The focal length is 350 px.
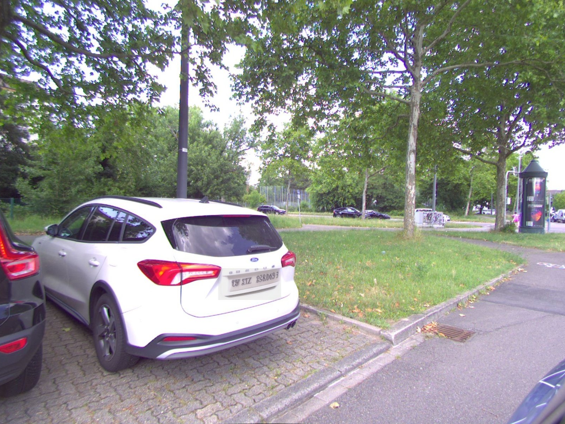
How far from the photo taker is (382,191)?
208 feet

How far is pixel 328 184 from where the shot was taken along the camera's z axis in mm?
64584

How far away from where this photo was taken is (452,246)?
37.5 feet

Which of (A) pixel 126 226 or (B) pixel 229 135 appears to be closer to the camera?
(A) pixel 126 226

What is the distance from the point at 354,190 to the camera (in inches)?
2541

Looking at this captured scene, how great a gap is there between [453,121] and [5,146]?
98.9ft

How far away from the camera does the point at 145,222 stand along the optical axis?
10.1ft

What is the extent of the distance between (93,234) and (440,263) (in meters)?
7.31

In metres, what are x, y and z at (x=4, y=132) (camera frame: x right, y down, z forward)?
(-17.02, -4.69, 20.76)

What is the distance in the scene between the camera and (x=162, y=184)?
23928mm

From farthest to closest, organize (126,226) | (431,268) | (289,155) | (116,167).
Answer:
(289,155)
(116,167)
(431,268)
(126,226)

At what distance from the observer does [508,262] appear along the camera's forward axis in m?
9.15

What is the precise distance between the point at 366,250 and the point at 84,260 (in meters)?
7.48

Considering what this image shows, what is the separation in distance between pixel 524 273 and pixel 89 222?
9294mm

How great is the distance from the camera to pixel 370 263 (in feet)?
26.3

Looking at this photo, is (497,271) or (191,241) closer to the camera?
(191,241)

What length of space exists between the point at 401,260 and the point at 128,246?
646cm

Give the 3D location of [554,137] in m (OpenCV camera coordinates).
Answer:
(17.38, -4.57, 23.07)

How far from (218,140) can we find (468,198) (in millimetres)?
54950

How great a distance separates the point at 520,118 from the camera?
19998 millimetres

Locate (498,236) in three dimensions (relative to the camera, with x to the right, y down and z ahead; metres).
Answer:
(10.21, 1.12, 17.06)

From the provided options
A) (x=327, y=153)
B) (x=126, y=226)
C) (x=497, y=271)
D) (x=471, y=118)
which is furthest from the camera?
(x=327, y=153)

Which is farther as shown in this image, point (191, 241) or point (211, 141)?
point (211, 141)
